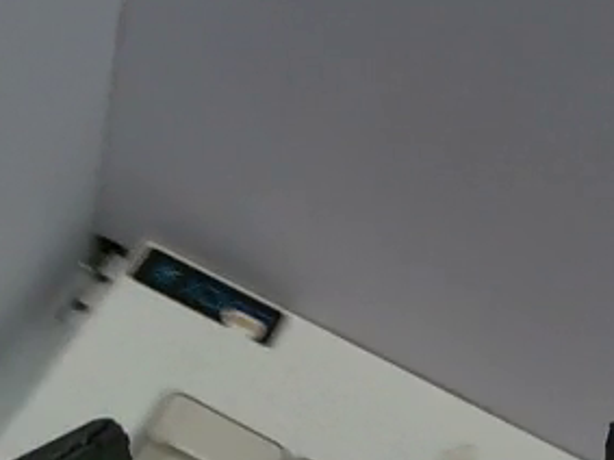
What's the camera depth reading for the point at (309, 150)?
0.521 m
What's the distance to the point at (105, 235) from the camera position?
0.641 m
Which one is less deep in the scene, the point at (573, 296) or the point at (578, 131)?
The point at (578, 131)
